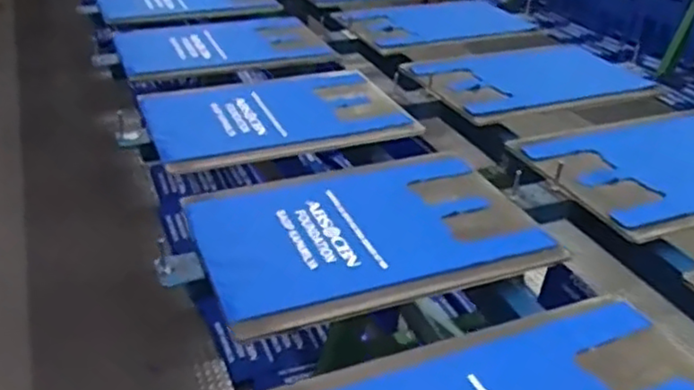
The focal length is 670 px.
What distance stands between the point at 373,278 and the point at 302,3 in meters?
1.58

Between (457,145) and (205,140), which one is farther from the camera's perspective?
(457,145)

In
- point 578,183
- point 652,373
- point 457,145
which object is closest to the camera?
point 652,373

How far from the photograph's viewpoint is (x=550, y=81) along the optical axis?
6.154ft

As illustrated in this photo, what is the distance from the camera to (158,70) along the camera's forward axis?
180.8 cm

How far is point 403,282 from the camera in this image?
1.12 m

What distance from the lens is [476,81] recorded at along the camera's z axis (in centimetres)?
183.5

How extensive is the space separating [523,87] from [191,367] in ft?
4.03

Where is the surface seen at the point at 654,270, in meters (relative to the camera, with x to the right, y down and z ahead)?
(0.537, 0.131, 1.206)

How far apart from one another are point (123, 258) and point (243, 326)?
52.75 inches

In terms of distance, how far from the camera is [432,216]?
127.0cm

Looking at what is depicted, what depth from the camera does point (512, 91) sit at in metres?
1.80

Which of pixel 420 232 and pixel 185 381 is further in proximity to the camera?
pixel 185 381

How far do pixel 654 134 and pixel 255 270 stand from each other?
1.05 metres

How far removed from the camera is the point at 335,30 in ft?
7.07

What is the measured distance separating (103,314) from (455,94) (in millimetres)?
1230

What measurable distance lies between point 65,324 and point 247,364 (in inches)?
21.96

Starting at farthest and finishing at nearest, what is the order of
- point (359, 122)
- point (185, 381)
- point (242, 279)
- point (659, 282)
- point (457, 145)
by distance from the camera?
point (457, 145) > point (185, 381) > point (359, 122) > point (659, 282) > point (242, 279)

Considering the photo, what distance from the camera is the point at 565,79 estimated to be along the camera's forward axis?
1907 mm

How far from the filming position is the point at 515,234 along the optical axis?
1212 mm

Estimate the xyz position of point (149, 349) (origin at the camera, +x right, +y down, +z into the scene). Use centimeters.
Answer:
(-59.1, 46.1, 199.7)

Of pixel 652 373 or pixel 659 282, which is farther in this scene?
pixel 659 282

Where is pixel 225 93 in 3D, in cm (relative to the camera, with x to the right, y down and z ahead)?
(-31.6, -26.4, 173.7)
